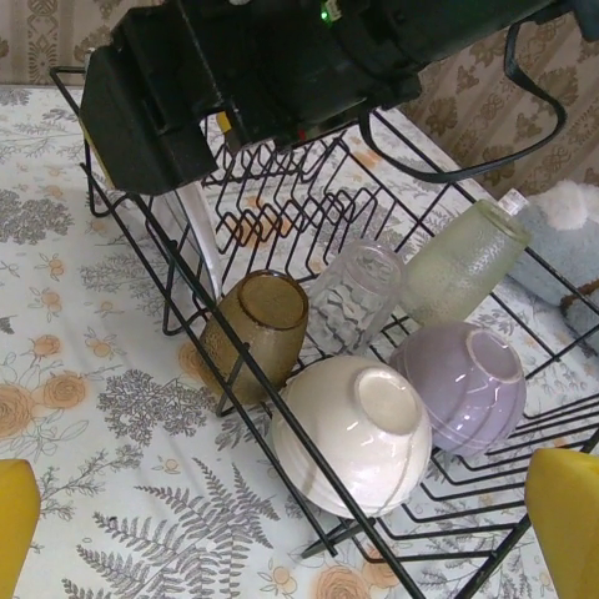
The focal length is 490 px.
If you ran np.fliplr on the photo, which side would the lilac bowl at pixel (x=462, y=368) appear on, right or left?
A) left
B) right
A)
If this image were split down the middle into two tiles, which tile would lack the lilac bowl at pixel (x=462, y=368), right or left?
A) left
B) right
A)
